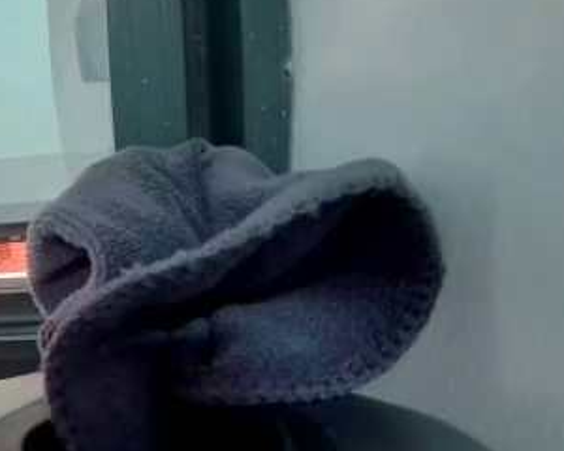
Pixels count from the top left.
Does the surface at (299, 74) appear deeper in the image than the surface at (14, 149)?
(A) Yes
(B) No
B
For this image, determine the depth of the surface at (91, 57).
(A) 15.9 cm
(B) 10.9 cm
A
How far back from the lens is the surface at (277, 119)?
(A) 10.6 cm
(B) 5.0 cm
A
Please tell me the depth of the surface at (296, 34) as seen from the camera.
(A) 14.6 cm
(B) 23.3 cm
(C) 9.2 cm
C
